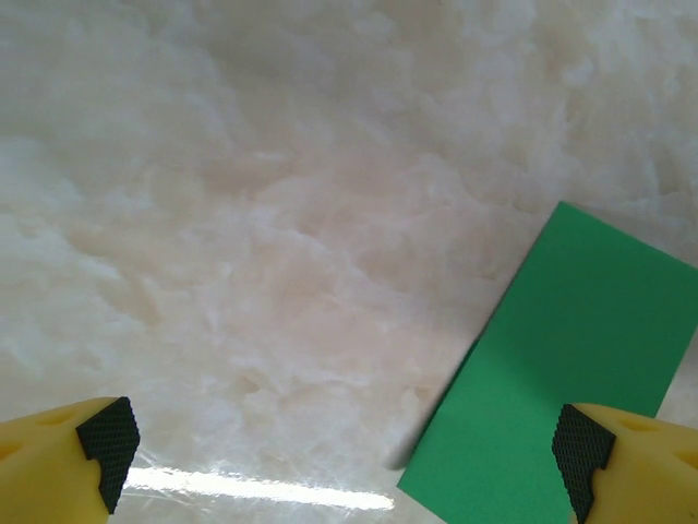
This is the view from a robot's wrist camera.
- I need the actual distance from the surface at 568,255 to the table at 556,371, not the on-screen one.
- 69 millimeters
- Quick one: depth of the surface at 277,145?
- 199 millimeters
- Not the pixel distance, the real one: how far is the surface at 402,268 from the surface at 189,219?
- 108 millimeters
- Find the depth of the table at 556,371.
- 239 millimeters
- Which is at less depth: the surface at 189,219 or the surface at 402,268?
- the surface at 189,219
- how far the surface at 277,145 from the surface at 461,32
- 120 millimeters
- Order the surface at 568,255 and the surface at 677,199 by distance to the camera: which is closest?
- the surface at 568,255
